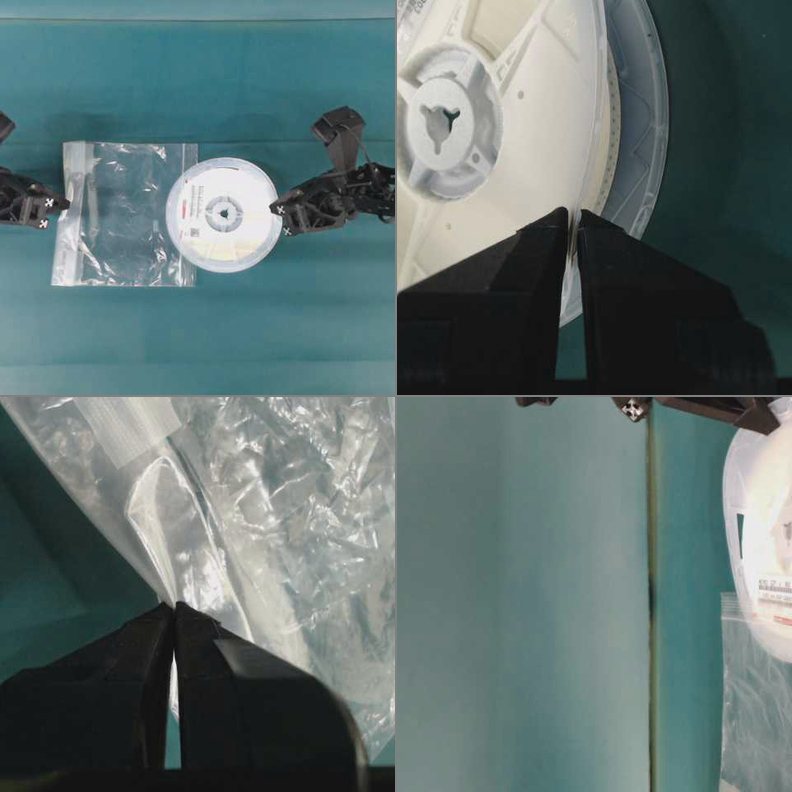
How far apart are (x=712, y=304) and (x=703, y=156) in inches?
3.20

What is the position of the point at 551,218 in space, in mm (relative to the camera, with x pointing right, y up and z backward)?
(-11, -6, -140)

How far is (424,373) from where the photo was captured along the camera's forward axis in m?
0.074

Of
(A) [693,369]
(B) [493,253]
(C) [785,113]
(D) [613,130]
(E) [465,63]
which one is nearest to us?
(A) [693,369]

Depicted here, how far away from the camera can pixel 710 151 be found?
155 mm

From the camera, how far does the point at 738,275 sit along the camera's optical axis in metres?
0.154

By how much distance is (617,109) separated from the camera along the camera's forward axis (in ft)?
0.539

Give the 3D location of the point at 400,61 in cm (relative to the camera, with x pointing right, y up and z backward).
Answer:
(-7.4, 5.2, -20.2)

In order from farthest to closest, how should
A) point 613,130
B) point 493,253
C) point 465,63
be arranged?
point 465,63 → point 613,130 → point 493,253

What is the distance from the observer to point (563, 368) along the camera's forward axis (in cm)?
18.6

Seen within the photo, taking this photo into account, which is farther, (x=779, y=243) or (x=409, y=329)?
(x=779, y=243)

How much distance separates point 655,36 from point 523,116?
4.9cm

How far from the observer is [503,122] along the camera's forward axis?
182 millimetres

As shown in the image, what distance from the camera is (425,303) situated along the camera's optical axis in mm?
83

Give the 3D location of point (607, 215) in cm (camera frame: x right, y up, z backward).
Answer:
(0.4, -0.6, -17.1)

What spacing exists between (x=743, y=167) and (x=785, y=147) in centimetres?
1.2

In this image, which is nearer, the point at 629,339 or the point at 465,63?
the point at 629,339

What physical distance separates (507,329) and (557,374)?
0.381 feet

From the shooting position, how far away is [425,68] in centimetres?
19.9

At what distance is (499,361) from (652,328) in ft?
0.075

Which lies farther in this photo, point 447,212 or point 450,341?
point 447,212

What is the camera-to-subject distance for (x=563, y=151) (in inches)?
6.62
